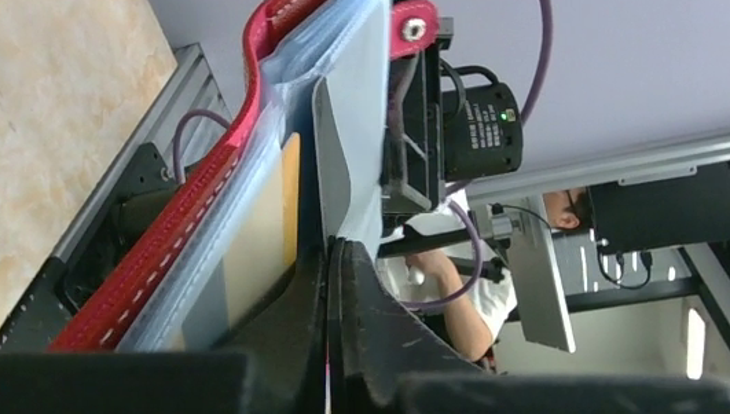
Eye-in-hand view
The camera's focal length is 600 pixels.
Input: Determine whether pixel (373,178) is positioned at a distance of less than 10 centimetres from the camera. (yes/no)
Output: no
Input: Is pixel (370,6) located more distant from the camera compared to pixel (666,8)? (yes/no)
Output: no
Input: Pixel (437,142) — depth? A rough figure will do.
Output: 27 centimetres
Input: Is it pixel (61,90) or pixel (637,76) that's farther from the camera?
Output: pixel (637,76)
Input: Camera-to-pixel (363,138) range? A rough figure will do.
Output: 15 centimetres
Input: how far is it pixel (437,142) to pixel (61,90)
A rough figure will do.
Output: 34 centimetres
